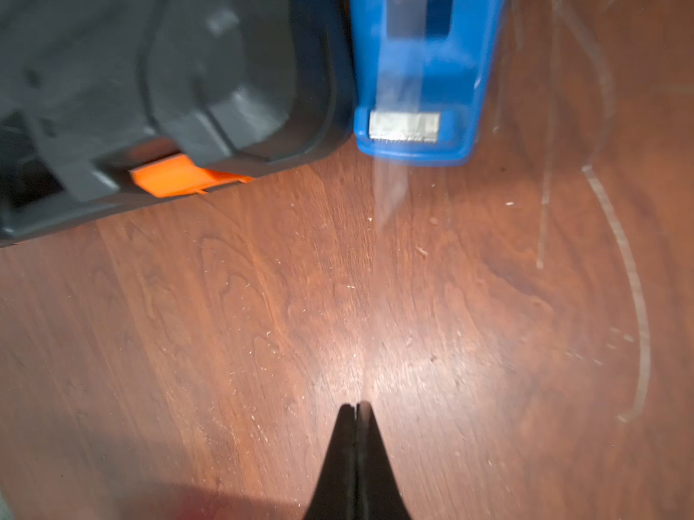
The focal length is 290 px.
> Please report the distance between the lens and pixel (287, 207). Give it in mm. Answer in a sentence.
Its depth is about 176 millimetres.
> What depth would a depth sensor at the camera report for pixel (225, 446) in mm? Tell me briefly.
About 255 millimetres.
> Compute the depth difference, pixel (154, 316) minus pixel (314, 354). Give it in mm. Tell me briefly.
by 50 millimetres
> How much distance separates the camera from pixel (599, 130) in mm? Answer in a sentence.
Its depth is about 115 millimetres.
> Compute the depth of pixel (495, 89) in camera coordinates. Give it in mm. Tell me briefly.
124 millimetres from the camera.
